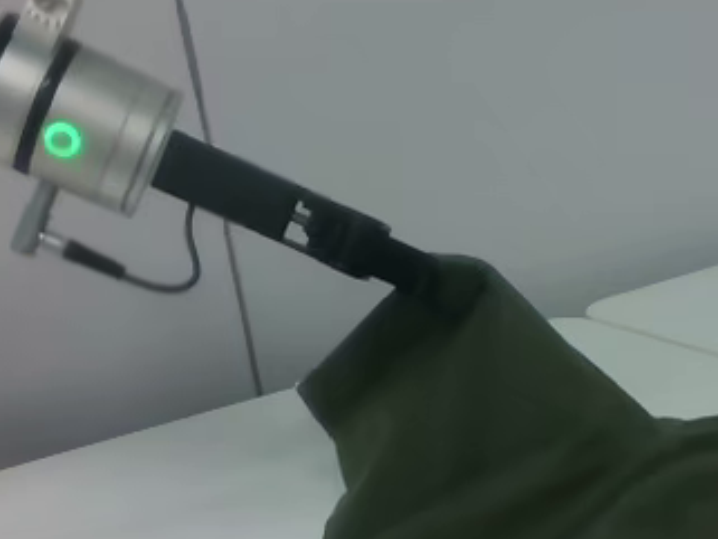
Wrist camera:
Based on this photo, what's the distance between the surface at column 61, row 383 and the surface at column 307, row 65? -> 24.2 cm
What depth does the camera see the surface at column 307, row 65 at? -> 84.7 cm
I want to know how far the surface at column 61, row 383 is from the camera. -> 82.5 cm
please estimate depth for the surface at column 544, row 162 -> 91.9 cm
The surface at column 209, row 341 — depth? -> 85.3 cm
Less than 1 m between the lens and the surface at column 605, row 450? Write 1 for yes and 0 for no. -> 1
